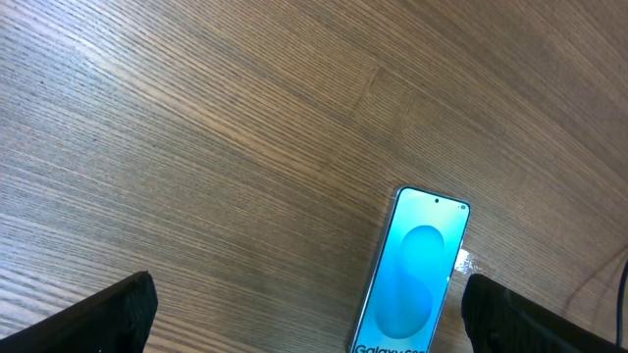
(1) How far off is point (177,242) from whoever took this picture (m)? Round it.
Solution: 0.21m.
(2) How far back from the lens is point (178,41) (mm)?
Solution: 194mm.
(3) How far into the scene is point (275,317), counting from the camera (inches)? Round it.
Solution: 9in.
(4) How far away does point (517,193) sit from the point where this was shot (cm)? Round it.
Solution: 28cm.
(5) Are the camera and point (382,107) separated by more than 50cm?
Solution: No.
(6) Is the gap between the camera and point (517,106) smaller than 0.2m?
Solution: No.
